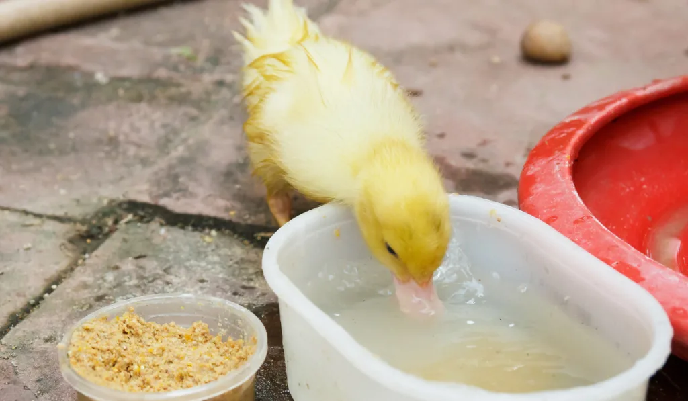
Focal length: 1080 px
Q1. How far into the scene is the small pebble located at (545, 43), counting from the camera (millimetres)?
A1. about 511 millimetres

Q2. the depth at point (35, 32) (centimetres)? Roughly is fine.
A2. about 56 centimetres

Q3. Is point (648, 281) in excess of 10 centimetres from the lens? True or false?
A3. true

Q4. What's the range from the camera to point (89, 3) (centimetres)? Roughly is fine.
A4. about 57 centimetres

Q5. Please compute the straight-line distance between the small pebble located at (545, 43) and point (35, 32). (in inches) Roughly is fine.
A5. about 10 inches

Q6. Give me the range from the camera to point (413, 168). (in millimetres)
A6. about 287 millimetres

